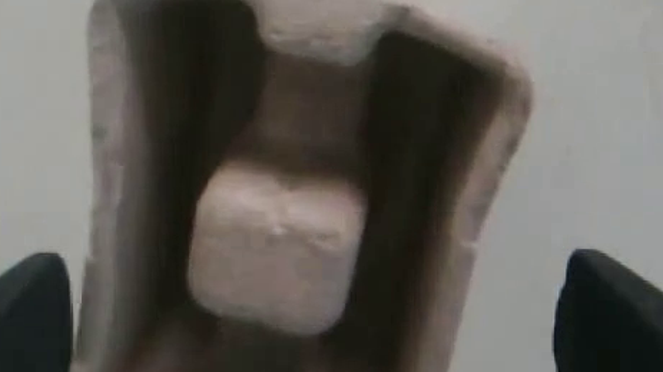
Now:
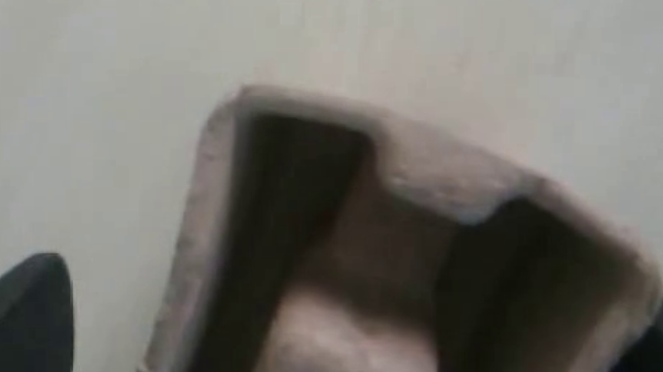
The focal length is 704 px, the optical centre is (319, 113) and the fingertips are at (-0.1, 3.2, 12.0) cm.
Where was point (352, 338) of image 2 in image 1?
[273, 194]
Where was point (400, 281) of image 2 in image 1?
[323, 137]
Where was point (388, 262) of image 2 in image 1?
[309, 123]
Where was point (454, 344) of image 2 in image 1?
[403, 192]
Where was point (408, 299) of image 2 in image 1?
[332, 152]
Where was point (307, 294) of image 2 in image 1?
[233, 164]
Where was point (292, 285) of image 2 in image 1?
[220, 161]
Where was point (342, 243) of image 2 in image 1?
[266, 116]
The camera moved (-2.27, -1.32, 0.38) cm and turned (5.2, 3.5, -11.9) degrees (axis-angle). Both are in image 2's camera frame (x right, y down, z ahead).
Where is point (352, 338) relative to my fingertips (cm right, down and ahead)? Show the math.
Same point in image 1: (273, 194)
Lens distortion: small
Corrected for the turn = (273, 194) rotated by (-5.2, -3.5, 11.9) degrees = (206, 244)
Parallax in x = 206 − 352 = -146 px
Pixels from centre = 206 − 319 = -113 px
Depth = (focal length × move right − pixels from centre × move ahead) / parallax = (704 × (-2.27) − (-113) × 0.38) / (-146) = (-1598.08 − (-42.94)) / (-146) = -1555.14 / (-146) = 10.7 cm
Right of the camera = (x − centre x) × depth / focal length = (352 − 319) × 10.7 / 704 = 0.5 cm
Down from the camera = (y − centre y) × depth / focal length = (338 − 113) × 10.7 / 704 = 3.4 cm
From the fingertips = (right, down, depth) − fingertips = (0.5, 3.4, 10.7) − (-0.1, 3.2, 12.0) = (0.6, 0.2, -1.3) cm
Is that point where the fingertips would close? yes
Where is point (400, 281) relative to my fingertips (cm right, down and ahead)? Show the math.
Same point in image 1: (323, 137)
Lens distortion: small
Corrected for the turn = (323, 137) rotated by (-5.2, -3.5, 11.9) degrees = (268, 197)
Parallax in x = 268 − 400 = -132 px
Pixels from centre = 268 − 319 = -51 px
Depth = (focal length × move right − pixels from centre × move ahead) / parallax = (704 × (-2.27) − (-51) × 0.38) / (-132) = (-1598.08 − (-19.38)) / (-132) = -1578.7 / (-132) = 12.0 cm
Right of the camera = (x − centre x) × depth / focal length = (400 − 319) × 12.0 / 704 = 1.4 cm
Down from the camera = (y − centre y) × depth / focal length = (281 − 113) × 12.0 / 704 = 2.9 cm
From the fingertips = (right, down, depth) − fingertips = (1.4, 2.9, 12.0) − (-0.1, 3.2, 12.0) = (1.5, -0.3, 0.0) cm
Is that point where the fingertips would close? yes
